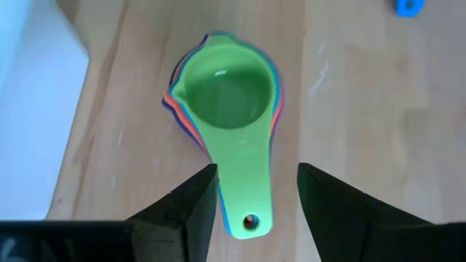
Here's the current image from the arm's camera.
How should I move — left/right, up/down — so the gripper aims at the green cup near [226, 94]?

left by 1.7cm and up by 1.9cm

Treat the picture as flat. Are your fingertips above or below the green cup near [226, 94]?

below

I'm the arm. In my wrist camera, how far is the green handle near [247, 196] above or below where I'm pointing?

down by 3.3cm

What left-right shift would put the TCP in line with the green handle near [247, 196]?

left by 0.2cm

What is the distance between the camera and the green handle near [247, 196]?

about 14.6cm

